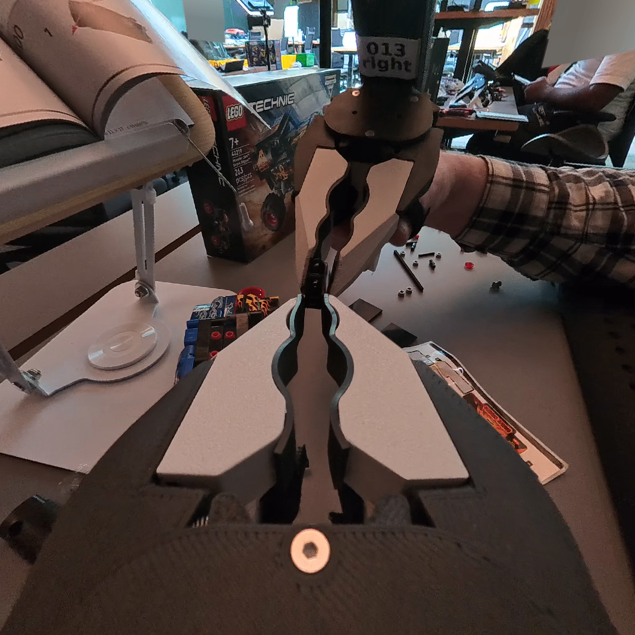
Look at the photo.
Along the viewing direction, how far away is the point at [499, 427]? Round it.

0.24 meters

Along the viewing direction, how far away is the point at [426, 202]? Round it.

0.27 meters

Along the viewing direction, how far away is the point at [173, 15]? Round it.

4.67 meters

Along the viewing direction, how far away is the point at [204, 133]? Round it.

0.29 meters

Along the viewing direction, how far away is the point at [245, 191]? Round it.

0.39 meters

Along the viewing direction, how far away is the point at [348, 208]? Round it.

0.24 meters

